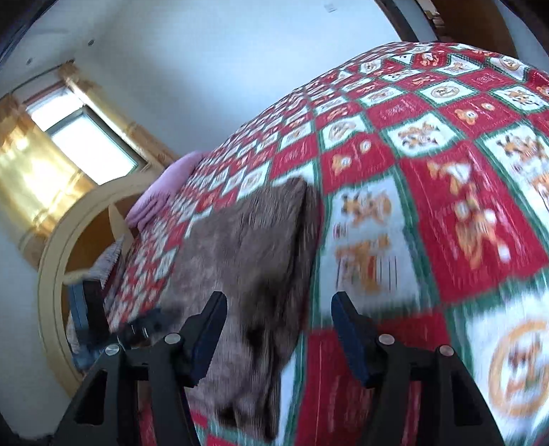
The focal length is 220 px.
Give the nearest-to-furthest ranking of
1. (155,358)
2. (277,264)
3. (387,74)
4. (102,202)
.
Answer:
(155,358) < (277,264) < (387,74) < (102,202)

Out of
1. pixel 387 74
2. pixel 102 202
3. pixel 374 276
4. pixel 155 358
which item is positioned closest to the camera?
pixel 155 358

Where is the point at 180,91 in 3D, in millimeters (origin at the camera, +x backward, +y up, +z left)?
(-1661, 1260, 885)

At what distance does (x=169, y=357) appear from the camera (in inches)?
2.37

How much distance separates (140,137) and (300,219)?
193.0 cm

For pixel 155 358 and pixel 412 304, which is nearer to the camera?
pixel 155 358

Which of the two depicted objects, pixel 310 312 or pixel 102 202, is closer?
pixel 310 312

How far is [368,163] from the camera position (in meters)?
0.227

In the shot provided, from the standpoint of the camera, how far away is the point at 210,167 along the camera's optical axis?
2.901 ft

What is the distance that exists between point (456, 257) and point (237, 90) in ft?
6.739

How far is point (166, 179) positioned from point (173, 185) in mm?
81

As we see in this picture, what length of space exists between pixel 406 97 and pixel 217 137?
6.412 feet

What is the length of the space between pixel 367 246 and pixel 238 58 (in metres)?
2.039

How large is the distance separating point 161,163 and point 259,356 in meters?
1.907

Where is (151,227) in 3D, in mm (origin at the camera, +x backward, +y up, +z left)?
(-1040, -16, 660)

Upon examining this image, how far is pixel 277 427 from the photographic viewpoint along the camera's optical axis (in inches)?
3.84

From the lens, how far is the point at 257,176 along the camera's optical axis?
1.360ft

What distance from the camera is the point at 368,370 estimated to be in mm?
57

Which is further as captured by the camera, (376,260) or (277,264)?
(277,264)

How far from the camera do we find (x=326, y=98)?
0.510m

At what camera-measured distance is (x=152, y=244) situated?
74.5cm

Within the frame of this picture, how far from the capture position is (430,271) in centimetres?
11.2

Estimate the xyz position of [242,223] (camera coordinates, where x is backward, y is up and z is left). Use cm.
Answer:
(-27.3, -0.1, 4.0)
